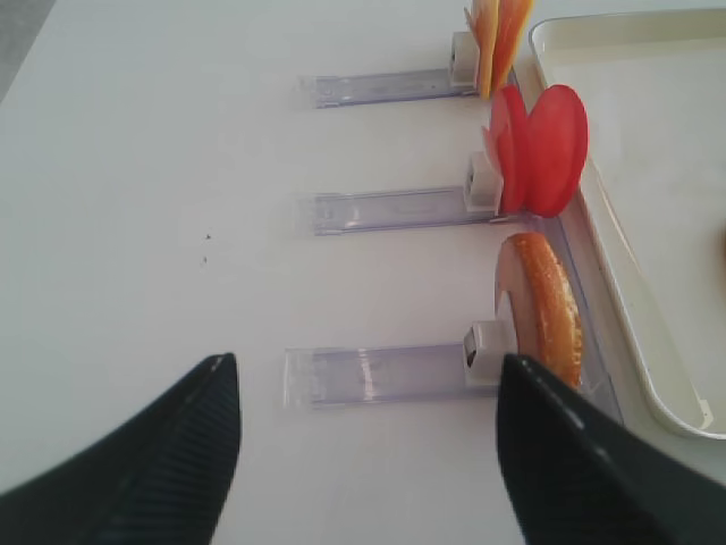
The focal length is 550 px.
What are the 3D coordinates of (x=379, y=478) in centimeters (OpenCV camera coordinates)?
(0.8, 12.4, 29.9)

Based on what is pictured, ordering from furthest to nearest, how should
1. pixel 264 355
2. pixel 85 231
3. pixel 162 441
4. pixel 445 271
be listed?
1. pixel 85 231
2. pixel 445 271
3. pixel 264 355
4. pixel 162 441

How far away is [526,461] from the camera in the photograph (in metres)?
0.10

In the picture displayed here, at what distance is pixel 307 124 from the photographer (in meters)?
0.47

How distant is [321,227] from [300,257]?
0.03 meters

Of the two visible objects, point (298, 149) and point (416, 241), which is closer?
point (416, 241)

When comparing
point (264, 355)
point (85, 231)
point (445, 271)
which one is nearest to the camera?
point (264, 355)

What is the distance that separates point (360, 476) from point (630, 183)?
10.97 inches

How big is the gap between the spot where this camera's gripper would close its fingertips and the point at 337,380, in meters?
0.22

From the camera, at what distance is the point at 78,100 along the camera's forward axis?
50.3 centimetres

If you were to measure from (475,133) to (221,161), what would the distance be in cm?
20.5

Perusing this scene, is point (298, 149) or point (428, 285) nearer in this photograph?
point (428, 285)

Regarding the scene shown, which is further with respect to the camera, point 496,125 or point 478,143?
point 478,143

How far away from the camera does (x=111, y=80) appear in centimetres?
51.8

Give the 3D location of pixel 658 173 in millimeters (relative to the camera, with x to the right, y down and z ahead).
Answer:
(215, -54, 409)

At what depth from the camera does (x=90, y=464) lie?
0.07 m

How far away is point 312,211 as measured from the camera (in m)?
0.41

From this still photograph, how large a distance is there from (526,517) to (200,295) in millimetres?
307

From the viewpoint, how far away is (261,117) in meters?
0.47

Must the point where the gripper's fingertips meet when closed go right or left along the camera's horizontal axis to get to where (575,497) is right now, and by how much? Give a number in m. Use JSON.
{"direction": "right", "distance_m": 0.029}

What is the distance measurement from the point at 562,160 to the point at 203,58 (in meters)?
0.36

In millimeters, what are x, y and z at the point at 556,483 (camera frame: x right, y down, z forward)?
(30, 37, 88)

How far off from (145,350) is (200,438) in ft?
0.93

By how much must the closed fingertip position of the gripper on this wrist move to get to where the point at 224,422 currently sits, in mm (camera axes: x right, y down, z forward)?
(-28, 6, -14)

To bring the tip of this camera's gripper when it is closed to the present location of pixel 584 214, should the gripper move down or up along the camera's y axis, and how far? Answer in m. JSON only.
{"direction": "up", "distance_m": 0.050}

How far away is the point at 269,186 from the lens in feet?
1.40

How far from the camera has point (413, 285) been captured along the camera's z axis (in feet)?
1.21
